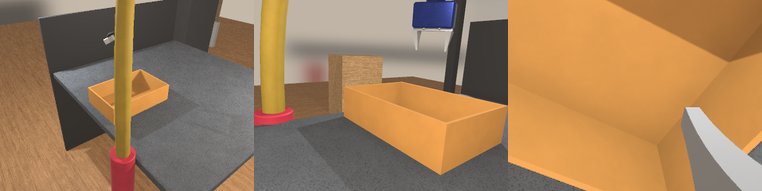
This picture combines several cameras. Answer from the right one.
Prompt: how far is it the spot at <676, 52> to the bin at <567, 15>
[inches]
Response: 3.8

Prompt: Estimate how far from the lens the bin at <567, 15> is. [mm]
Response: 280

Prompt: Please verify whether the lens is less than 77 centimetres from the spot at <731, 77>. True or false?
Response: true

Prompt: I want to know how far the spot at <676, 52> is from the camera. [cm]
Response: 31.1

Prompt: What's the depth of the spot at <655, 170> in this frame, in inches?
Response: 13.4

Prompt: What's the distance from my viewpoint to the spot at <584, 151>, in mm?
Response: 303

